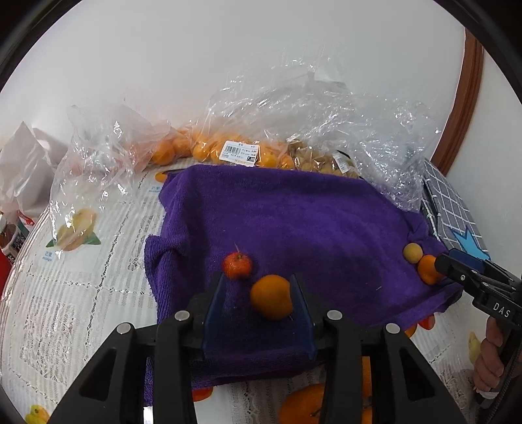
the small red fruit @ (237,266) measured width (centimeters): 2.4
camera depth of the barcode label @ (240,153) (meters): 0.296
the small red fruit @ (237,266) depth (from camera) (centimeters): 15.1
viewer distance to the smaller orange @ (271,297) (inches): 5.1
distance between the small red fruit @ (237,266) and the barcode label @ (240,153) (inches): 8.0
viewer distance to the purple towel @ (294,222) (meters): 0.225
